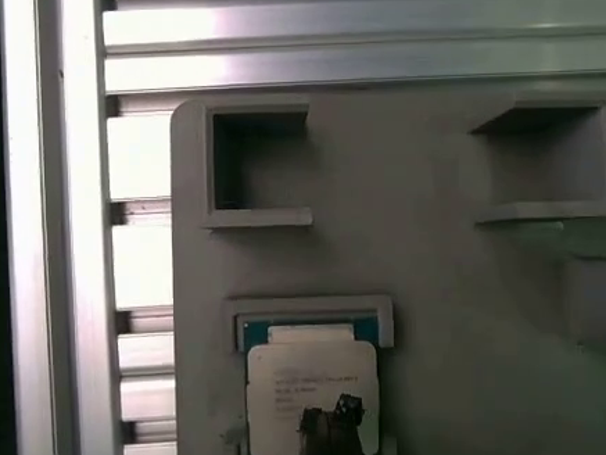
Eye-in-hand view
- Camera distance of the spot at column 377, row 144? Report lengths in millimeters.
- About 200 mm
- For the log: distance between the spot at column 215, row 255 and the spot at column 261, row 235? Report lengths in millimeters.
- About 18 mm
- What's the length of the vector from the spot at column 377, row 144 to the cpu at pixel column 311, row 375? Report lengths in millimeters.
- About 84 mm
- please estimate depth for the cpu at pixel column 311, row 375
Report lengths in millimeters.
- About 181 mm
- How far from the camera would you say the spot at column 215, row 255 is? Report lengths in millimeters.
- About 196 mm
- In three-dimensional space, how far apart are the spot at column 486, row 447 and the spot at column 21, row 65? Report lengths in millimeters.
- About 219 mm
